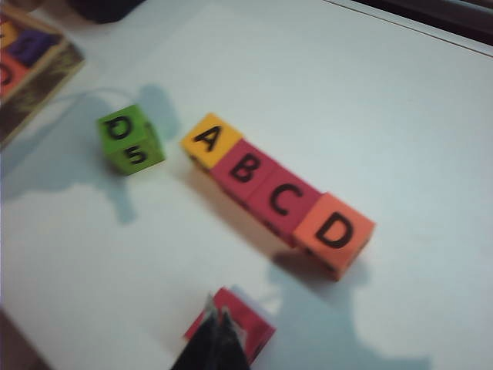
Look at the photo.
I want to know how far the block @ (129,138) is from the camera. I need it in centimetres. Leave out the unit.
37.9

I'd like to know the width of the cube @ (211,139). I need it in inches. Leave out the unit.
2.0

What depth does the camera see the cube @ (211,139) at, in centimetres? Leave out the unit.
35.9

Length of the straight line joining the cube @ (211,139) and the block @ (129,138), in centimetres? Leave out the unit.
9.3

